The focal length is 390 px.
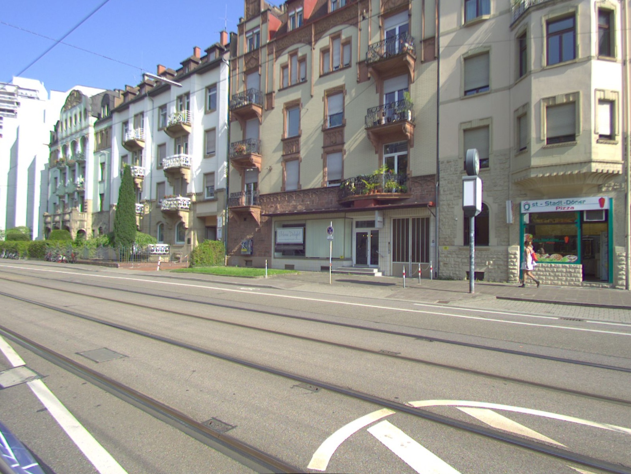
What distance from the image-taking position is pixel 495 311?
11.3 meters

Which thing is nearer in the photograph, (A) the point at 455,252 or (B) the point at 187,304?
(B) the point at 187,304

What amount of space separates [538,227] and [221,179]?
2127 centimetres

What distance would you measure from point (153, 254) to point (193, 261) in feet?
27.0

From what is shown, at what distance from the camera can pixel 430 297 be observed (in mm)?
13953

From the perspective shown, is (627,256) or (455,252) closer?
(627,256)

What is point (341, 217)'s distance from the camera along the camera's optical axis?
23006 mm

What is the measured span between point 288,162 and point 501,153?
43.4 feet

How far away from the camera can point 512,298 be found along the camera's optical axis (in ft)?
43.2

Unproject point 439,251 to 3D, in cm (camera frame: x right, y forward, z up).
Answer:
(608, 1932, -67)

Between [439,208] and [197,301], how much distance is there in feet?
42.9

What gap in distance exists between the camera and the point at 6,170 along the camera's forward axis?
74.1 metres

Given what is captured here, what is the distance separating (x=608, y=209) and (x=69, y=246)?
4306 cm

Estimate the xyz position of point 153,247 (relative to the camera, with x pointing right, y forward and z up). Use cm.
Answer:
(-1331, 3205, -85)

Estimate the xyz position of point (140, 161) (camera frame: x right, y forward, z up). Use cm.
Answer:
(-1735, 3875, 725)

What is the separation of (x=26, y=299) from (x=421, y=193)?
16.7 m

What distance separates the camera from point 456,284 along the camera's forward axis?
17.0 meters

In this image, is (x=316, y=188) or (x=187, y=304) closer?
(x=187, y=304)

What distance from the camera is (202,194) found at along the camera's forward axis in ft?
105

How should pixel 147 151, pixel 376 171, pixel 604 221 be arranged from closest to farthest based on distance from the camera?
pixel 604 221
pixel 376 171
pixel 147 151

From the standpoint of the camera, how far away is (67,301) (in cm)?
1057

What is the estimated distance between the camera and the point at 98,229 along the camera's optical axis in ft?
144

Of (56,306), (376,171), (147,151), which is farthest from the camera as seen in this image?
(147,151)
